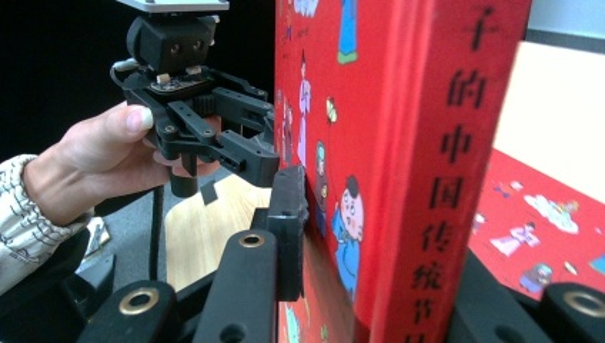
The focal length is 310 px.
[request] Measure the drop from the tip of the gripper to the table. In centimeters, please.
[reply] 17.9 cm
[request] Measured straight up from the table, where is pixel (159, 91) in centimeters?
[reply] 19.7 cm
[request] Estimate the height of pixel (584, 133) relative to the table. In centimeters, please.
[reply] 0.0 cm
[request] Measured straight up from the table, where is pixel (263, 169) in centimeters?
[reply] 15.4 cm
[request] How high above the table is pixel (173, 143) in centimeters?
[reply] 17.7 cm
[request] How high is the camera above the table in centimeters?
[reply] 25.6 cm
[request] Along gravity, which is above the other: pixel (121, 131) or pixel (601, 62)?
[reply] pixel (121, 131)
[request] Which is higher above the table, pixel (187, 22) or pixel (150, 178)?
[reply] pixel (187, 22)
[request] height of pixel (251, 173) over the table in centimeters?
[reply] 15.1 cm
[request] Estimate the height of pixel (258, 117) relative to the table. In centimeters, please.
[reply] 15.3 cm
